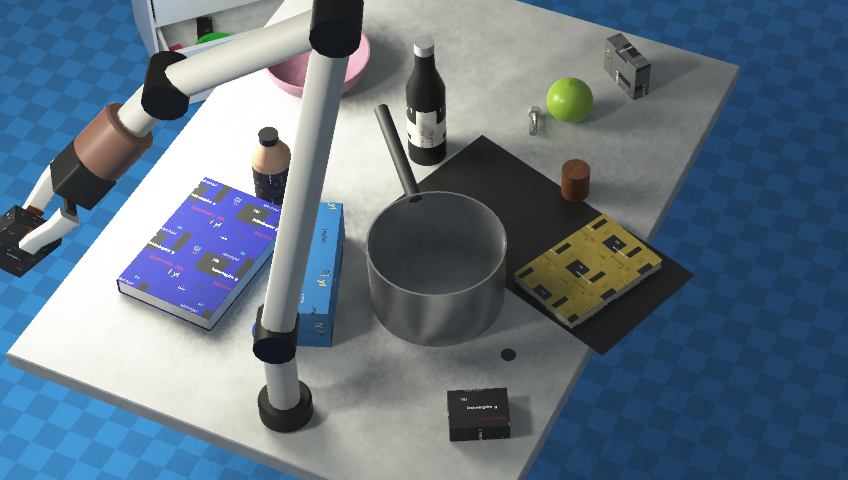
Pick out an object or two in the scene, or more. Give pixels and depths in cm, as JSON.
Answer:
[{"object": "cylinder", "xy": [575, 180], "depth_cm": 288.6}, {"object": "book", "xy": [204, 254], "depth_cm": 283.0}]

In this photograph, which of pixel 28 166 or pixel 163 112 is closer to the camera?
pixel 163 112

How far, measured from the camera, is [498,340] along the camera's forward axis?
2744mm

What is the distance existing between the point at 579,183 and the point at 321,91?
0.80 m

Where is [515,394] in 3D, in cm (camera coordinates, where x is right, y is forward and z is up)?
(12.7, 267.9, -21.5)

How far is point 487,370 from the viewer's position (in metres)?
2.71

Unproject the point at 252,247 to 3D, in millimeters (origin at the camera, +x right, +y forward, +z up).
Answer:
(-253, 2837, -11)

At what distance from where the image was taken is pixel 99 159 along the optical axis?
7.590ft

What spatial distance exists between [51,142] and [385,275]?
141.8 cm

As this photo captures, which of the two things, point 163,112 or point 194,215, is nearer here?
point 163,112

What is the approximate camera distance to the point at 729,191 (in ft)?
12.72

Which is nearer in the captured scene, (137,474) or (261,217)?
(261,217)

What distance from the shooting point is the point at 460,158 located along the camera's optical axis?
9.804 feet

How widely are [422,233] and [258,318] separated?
15.44 inches

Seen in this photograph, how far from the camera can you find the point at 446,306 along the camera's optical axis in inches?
105.08

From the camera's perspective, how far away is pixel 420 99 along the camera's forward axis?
2876 millimetres

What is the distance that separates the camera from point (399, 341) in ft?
9.01

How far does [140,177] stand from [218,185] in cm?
105.7
